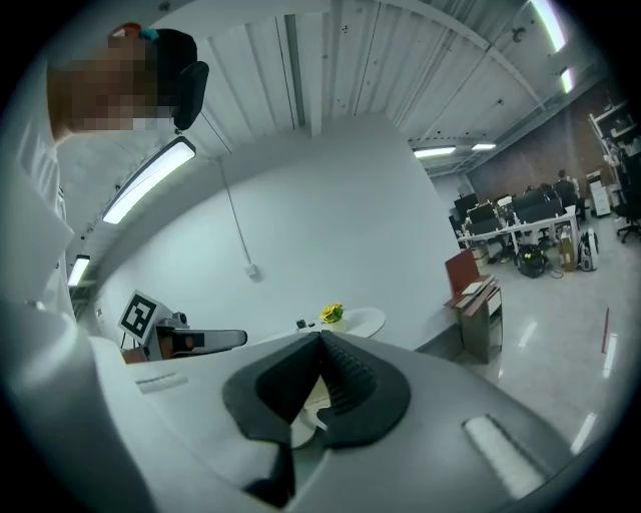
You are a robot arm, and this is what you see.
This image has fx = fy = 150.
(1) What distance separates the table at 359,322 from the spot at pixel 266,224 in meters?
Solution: about 1.03 m
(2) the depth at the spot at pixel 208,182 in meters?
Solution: about 1.26 m
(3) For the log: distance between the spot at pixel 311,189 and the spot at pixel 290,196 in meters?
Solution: about 0.19 m
